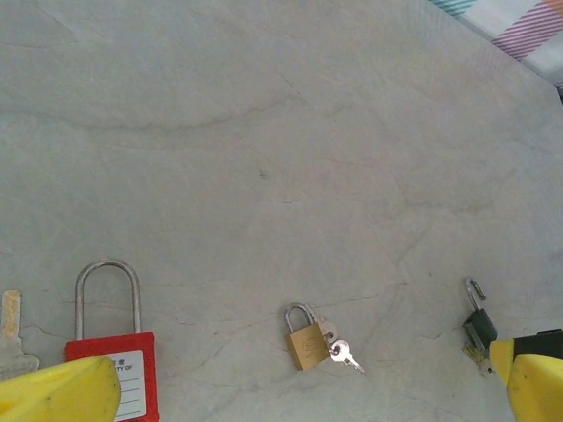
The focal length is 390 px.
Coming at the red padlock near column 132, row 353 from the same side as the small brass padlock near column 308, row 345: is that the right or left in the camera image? right
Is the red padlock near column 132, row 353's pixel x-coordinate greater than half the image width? no
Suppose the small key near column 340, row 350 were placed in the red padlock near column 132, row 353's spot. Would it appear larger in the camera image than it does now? yes
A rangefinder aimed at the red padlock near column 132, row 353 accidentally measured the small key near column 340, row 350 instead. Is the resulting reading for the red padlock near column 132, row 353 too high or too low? too high
